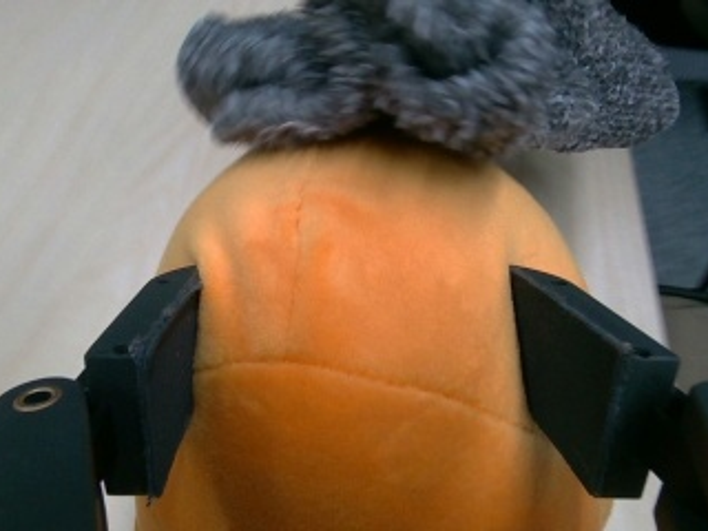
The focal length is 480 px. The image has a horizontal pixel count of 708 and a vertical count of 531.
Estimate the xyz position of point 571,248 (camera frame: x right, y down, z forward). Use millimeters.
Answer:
(97, -7, 224)

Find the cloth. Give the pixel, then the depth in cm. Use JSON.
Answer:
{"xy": [419, 67], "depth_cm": 9.0}

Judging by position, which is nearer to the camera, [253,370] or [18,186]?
[253,370]

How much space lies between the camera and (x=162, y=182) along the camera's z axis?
26.4 cm

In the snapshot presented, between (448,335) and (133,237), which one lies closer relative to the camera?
(448,335)

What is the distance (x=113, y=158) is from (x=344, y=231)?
0.817ft

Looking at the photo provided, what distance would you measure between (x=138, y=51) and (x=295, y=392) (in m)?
0.36

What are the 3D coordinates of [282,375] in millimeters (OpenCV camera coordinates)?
(-12, 18, 79)

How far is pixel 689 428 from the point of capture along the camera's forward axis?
0.217 ft

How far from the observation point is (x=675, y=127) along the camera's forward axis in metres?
1.22

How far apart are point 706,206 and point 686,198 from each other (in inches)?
1.55

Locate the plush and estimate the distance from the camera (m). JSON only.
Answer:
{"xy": [363, 332], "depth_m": 0.080}

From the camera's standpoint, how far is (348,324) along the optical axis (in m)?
0.08

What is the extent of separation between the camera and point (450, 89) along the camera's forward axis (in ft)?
0.29

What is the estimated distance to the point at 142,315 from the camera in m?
0.07

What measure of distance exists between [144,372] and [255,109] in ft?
0.18

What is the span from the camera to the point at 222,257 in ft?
0.29

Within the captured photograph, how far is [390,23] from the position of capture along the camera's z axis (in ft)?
0.30
